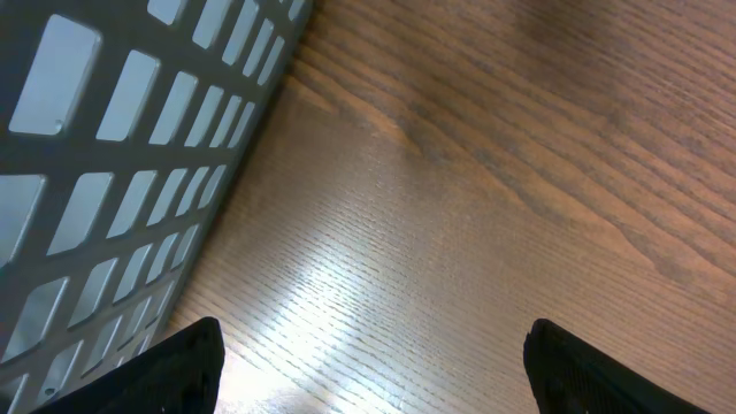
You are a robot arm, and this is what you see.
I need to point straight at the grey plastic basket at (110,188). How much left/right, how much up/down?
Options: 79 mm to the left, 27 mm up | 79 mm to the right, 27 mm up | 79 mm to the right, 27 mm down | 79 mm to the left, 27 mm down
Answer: 79 mm to the left, 27 mm up
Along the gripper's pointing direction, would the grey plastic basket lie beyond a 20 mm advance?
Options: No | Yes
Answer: Yes
